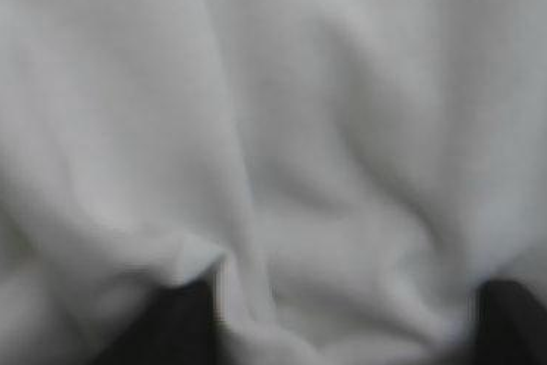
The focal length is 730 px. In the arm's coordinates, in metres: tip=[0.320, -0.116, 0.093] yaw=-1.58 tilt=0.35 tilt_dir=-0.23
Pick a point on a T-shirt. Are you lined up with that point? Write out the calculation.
T-shirt: pixel (363, 49)
Going straight down, the gripper lands at: (351, 334)
Gap right in the image ≈ 0.003 m
Gap up in the image ≈ 0.046 m
Image right, in the arm's axes = (cos(yaw), sin(yaw)) = (cos(-1.58), sin(-1.58)) = (-0.009, -1.000)
Image up, in the arm's axes = (-sin(yaw), cos(yaw)) = (1.000, -0.009)
Move = gap right × image right + gap up × image up = 0.003 × (-0.009, -1.000) + 0.046 × (1.000, -0.009) = (0.046, -0.003) m
Target = tip + move = (0.320, -0.116) + (0.046, -0.003) = (0.366, -0.119) m
Distance to move = √(0.046² + (-0.003)²) = 0.046 m
Lined up (within 0.02 m)? 0.046 ≥ 0.02, so no
